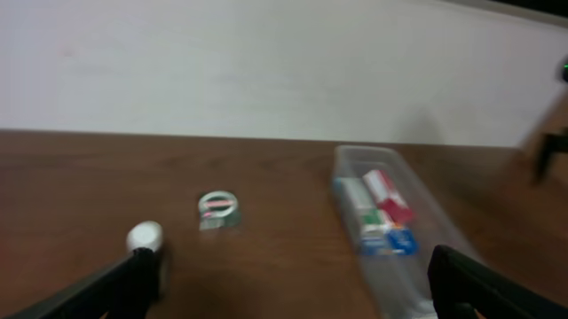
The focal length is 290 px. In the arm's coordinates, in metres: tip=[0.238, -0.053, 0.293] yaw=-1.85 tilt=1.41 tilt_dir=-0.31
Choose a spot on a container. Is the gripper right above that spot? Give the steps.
Container: at (395, 273)
Going straight down, the gripper lands: below the picture
Error right in the picture ≈ 0.244 m
Error up in the picture ≈ 0.216 m
Picture right, in the arm's axes = (cos(yaw), sin(yaw)) = (cos(-1.85), sin(-1.85)) = (-0.276, -0.961)
Picture up, in the arm's axes = (-sin(yaw), cos(yaw)) = (0.961, -0.276)
Move = error right * picture right + error up * picture up = 0.244 * (-0.276, -0.961) + 0.216 * (0.961, -0.276) = (0.140, -0.294) m
Goal = tip + move = (0.238, -0.053) + (0.140, -0.294) = (0.378, -0.347) m
Length of the move = sqrt(0.140^2 + (-0.294)^2) = 0.326 m
Lined up (within 0.02 m)? 0.326 >= 0.02, so no
